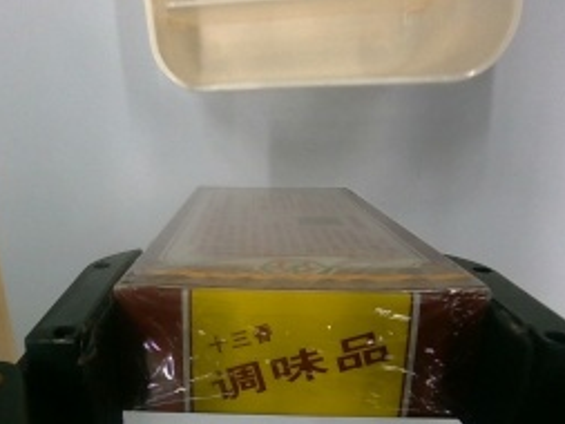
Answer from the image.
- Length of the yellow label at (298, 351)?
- 3.0 centimetres.
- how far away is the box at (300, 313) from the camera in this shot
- 6.5 centimetres.
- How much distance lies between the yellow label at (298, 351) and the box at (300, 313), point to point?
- 0.6 centimetres.
